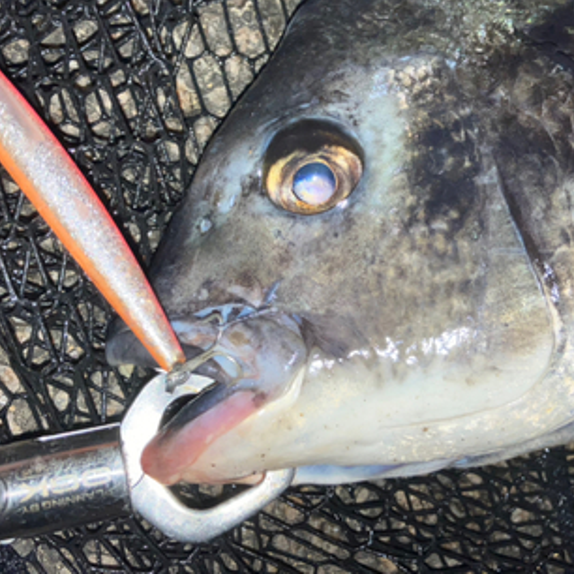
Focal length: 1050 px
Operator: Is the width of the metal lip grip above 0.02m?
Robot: Yes
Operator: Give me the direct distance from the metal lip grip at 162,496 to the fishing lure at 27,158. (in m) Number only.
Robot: 0.093
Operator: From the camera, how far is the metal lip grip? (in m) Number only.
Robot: 0.267
